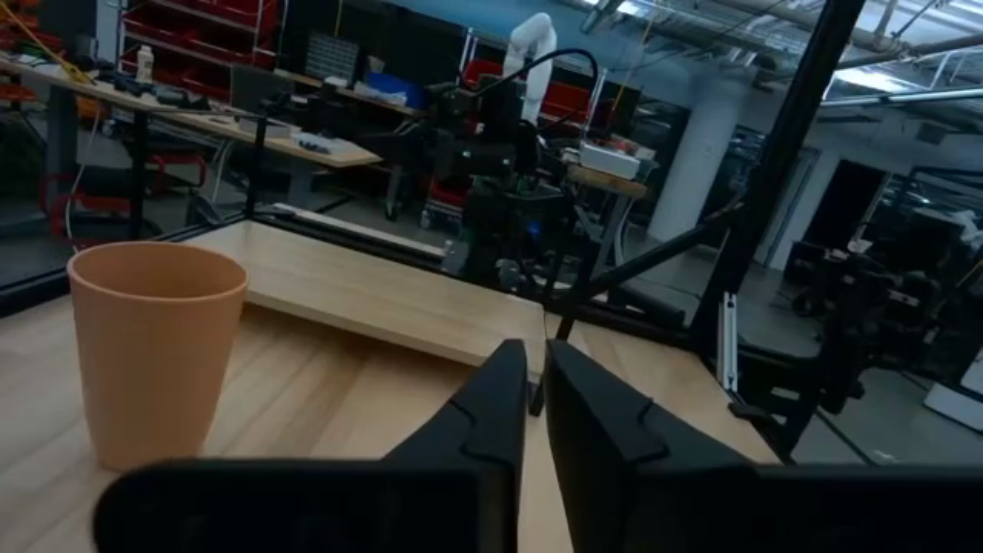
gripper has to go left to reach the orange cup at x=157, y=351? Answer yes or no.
yes
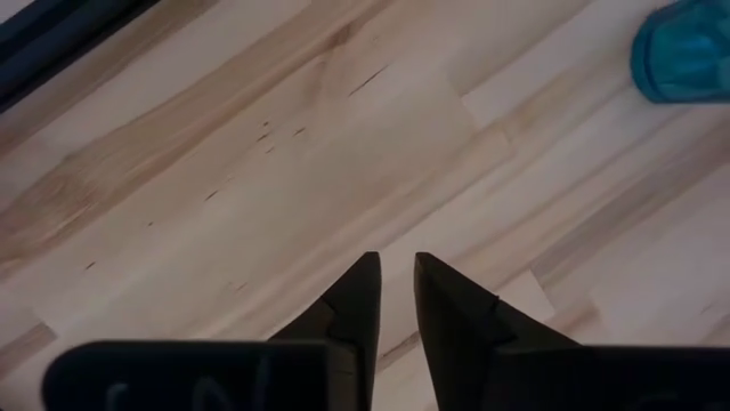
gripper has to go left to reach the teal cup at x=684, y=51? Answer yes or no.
no
